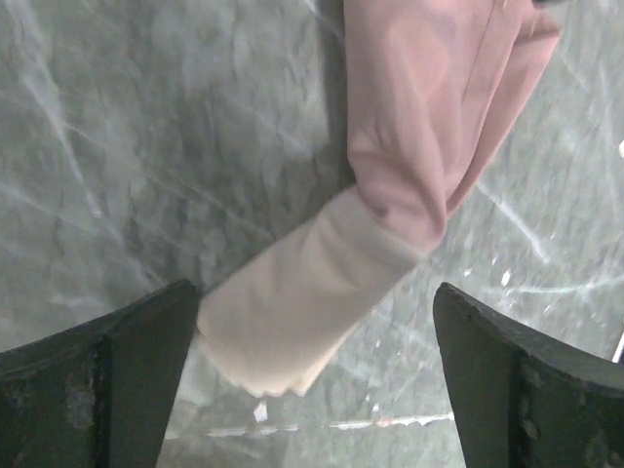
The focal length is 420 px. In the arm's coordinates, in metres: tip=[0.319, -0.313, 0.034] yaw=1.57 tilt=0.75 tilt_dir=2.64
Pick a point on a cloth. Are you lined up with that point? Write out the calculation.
Cloth: at (447, 58)
Going straight down, the gripper lands at: (311, 285)
Error right in the image ~ 0.054 m
Error up in the image ~ 0.080 m
Image right, in the arm's axes = (cos(yaw), sin(yaw)) = (cos(1.57), sin(1.57)) = (0.001, 1.000)
Image up, in the arm's axes = (-sin(yaw), cos(yaw)) = (-1.000, 0.001)
Move = error right * image right + error up * image up = 0.054 * (0.001, 1.000) + 0.080 * (-1.000, 0.001) = (-0.080, 0.054) m
New position = tip + move = (0.319, -0.313) + (-0.080, 0.054) = (0.239, -0.259) m
Distance to move = sqrt((-0.080)**2 + 0.054**2) = 0.097 m
Lined up (within 0.02 m)? 0.097 >= 0.02, so no
